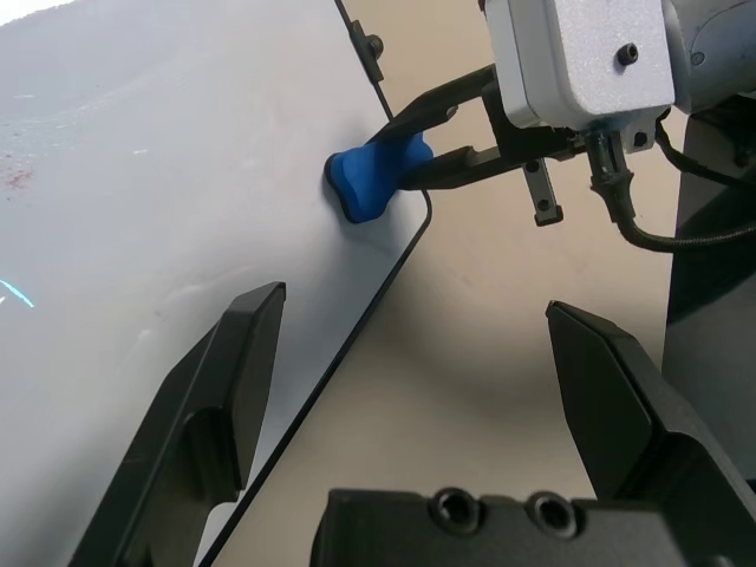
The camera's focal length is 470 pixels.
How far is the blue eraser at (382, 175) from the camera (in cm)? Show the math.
Actual size ≈ 3.4 cm
Endpoints: (372, 143), (390, 198)
Apparent size = √((390 − 372)² + (198 − 143)²) = 58 px
Distance from the camera = focal length × actual size ÷ apparent size = 470 × 3.4 ÷ 58 = 27.6 cm
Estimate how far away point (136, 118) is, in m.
0.165
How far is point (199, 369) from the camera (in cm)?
8.5
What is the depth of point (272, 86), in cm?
22.8
